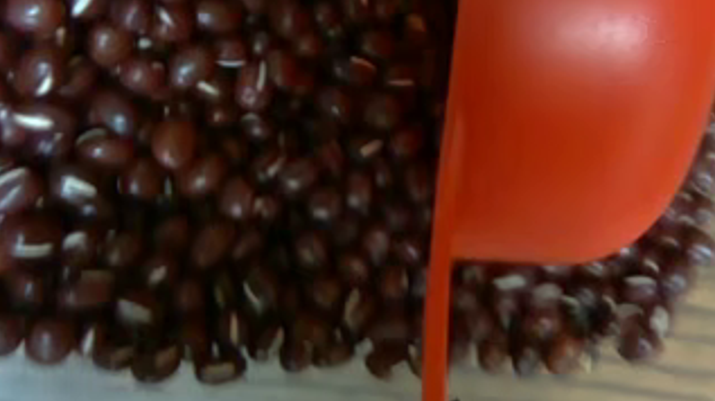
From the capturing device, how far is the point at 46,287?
0.115 metres

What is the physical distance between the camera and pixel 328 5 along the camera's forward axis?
11.5 cm

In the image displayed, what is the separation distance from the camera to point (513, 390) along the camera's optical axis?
0.186 metres

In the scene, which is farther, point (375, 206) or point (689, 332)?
point (689, 332)

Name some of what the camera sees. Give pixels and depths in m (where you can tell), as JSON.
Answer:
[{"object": "red scoop", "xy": [605, 23]}, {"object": "larger mass", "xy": [77, 93], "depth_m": 0.112}]

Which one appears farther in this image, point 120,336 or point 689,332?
point 689,332

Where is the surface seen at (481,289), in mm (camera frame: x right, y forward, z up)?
(22, 125, -15)

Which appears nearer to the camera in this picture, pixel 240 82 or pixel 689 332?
pixel 240 82

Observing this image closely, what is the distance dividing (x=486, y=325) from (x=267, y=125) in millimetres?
50

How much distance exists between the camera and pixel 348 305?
0.121 meters

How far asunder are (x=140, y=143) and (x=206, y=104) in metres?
0.011

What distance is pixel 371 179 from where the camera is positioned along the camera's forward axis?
0.390 ft

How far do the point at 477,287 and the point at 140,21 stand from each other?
0.067m

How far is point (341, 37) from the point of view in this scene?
0.381 feet

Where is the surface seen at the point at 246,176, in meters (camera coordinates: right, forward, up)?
(-0.017, 0.118, 0.004)

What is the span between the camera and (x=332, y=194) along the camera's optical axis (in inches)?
4.68

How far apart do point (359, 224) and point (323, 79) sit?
0.93 inches

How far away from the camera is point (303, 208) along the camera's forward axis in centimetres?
12.0
